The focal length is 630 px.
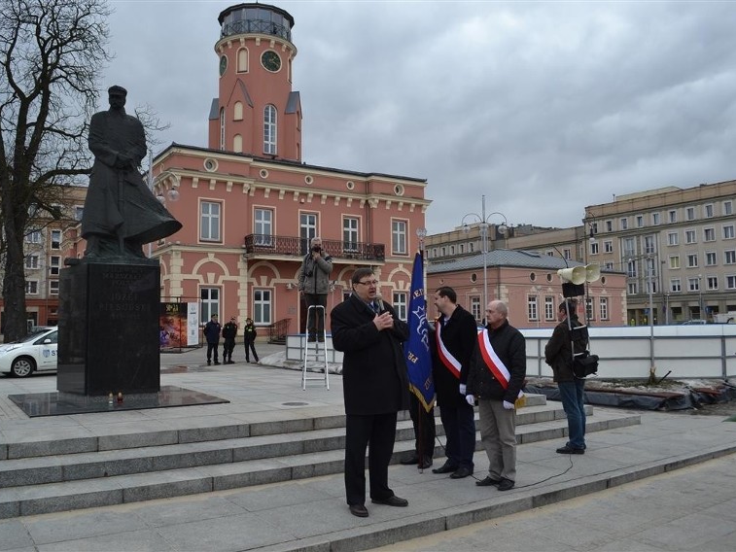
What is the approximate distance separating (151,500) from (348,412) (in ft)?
6.57

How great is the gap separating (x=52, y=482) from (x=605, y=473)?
5689mm

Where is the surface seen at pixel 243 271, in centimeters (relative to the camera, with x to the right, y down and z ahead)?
(-717, -25, 3584)

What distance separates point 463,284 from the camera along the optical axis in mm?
50263

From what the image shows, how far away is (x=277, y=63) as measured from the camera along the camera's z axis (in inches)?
1653

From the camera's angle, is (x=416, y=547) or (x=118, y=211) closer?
(x=416, y=547)

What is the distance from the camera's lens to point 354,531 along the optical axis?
16.1 ft

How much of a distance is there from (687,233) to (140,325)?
77.7 meters

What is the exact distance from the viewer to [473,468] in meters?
6.95

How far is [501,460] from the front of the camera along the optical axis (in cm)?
643

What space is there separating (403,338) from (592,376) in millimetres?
10611

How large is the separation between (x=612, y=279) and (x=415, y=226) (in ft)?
73.3

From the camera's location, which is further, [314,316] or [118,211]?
[314,316]

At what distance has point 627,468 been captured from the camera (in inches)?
288

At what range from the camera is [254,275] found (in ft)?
120

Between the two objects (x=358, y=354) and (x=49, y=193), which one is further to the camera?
(x=49, y=193)

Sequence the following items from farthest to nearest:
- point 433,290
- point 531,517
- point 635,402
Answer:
point 433,290
point 635,402
point 531,517

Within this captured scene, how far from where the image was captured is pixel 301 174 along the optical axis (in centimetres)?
3891

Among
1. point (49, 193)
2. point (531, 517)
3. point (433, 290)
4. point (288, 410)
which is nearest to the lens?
point (531, 517)

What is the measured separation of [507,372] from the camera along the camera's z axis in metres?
6.20

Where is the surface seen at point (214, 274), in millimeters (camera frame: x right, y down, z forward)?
(-8642, -82, 34956)

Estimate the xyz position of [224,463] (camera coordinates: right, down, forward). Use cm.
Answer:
(-149, 194, 645)

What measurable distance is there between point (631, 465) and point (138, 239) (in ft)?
23.4
